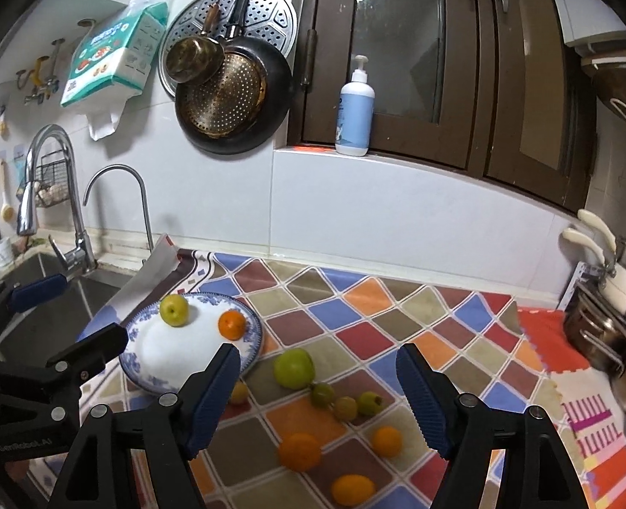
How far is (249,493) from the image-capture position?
0.16 meters

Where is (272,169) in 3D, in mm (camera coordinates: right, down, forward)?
(-71, -151, 448)

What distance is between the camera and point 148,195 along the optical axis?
50.2 centimetres

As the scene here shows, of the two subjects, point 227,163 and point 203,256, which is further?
point 203,256

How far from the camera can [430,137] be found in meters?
0.44

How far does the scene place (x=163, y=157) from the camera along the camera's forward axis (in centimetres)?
46.2

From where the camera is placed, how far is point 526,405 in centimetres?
24.0

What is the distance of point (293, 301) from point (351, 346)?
0.452ft

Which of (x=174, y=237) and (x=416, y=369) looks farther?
(x=174, y=237)

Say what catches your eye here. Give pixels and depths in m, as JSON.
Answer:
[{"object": "large green apple", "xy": [294, 368], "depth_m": 0.272}, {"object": "checkered cloth", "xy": [400, 305], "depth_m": 0.458}, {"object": "yellow-green apple", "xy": [174, 310], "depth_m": 0.340}]

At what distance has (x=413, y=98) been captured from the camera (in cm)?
42.4

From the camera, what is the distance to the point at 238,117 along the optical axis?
1.235 ft

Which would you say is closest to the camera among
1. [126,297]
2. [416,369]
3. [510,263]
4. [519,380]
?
[416,369]

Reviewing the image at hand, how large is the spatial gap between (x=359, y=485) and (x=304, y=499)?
2.13 inches

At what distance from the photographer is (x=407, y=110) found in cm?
43.7

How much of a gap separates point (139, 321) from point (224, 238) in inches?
9.52

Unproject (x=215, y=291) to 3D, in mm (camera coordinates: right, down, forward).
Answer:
(-179, 66, 457)

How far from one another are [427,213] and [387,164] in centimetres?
11.4
